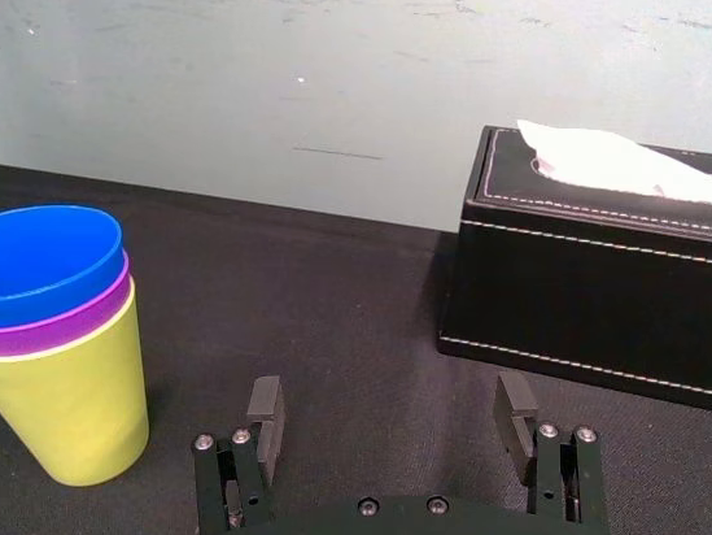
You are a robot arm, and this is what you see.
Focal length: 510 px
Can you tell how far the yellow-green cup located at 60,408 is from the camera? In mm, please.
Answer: It's 177 mm away.
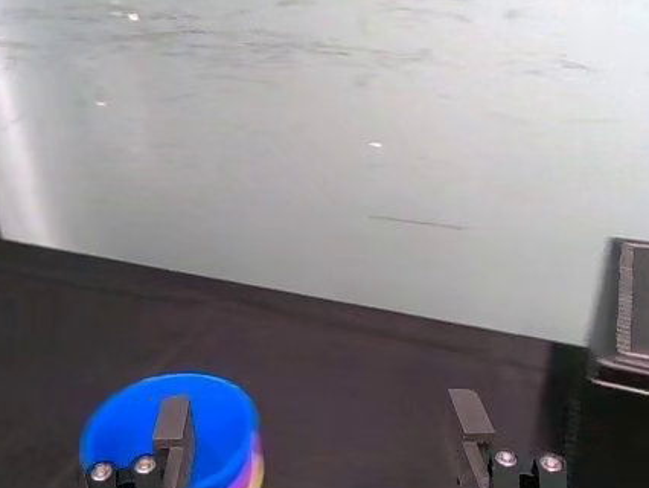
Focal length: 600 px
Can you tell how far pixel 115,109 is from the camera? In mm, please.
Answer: It's 827 mm away.
